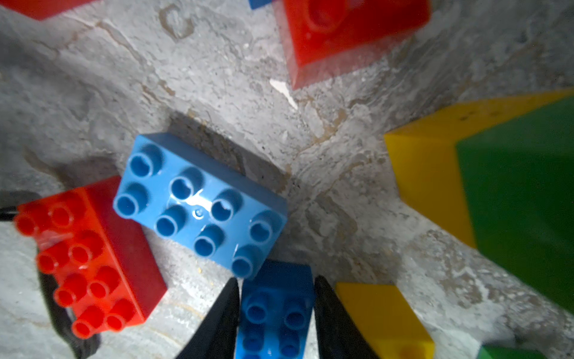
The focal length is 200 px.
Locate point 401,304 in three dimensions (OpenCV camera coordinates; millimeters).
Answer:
(57, 55, 93)

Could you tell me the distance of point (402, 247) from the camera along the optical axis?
10.0cm

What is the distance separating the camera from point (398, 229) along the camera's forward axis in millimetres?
98

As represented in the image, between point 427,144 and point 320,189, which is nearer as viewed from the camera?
point 427,144

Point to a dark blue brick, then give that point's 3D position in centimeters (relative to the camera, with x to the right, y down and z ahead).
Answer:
(274, 317), at (-0.2, 5.6, 8.6)

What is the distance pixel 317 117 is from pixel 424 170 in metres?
0.044

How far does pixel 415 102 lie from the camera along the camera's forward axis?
3.33 inches

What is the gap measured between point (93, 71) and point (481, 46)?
161mm

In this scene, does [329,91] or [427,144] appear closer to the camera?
[427,144]

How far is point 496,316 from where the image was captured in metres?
0.106

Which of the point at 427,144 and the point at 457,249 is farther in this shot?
the point at 457,249

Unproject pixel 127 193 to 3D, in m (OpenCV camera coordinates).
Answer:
(-0.056, 0.006, 0.074)

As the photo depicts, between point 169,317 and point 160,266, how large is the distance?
0.031m

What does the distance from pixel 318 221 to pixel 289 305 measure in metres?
0.036

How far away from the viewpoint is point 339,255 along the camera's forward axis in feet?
0.334

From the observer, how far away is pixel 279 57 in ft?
0.273

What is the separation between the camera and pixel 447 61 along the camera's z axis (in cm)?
8.1

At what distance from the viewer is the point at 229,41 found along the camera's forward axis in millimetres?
83
